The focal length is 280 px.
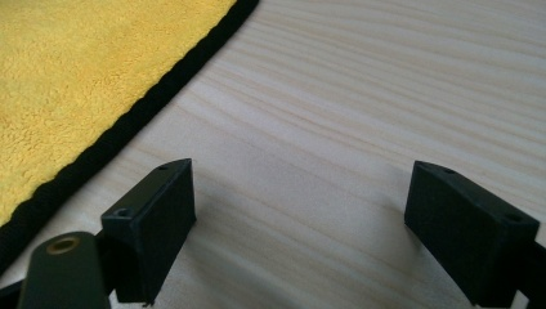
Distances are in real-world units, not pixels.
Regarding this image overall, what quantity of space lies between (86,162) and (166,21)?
0.088 meters

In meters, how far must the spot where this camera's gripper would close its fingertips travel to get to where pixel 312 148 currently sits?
0.013

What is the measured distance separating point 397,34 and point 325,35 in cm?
4.0

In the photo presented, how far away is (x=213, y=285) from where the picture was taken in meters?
0.092

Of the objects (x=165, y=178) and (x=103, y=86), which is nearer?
(x=165, y=178)

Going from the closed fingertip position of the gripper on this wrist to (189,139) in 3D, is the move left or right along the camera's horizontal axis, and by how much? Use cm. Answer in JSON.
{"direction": "left", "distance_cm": 4.4}

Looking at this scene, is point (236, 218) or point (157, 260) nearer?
point (157, 260)

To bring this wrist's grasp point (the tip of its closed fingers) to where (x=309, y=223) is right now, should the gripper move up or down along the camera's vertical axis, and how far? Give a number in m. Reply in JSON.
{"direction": "down", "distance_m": 0.019}

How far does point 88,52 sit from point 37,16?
4.7 cm

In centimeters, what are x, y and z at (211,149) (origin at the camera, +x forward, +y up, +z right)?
(11.7, 0.2, -2.5)

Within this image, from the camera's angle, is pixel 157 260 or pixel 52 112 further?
pixel 52 112

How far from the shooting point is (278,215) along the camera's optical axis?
0.104 meters

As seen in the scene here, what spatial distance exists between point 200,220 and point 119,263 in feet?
0.153

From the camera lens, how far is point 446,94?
13.2 cm

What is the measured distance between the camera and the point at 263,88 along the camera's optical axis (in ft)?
0.439

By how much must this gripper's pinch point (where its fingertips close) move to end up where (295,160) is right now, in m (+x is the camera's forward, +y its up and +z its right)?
(0.002, 0.004, 0.001)

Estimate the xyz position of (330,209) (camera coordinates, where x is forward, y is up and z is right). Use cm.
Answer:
(10.5, -2.1, 2.2)

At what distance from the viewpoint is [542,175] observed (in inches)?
4.37

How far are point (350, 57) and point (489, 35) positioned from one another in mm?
80

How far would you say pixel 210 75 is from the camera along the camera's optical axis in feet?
0.452

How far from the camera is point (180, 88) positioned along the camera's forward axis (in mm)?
134

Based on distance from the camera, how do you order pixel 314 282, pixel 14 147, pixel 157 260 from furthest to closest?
1. pixel 14 147
2. pixel 314 282
3. pixel 157 260

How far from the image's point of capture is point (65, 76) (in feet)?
0.436

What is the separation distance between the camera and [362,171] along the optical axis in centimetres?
11.2

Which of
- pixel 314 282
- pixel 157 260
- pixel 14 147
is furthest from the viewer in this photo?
pixel 14 147

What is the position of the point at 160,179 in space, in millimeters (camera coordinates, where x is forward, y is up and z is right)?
(71, -6, -29)

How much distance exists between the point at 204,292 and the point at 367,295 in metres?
0.053
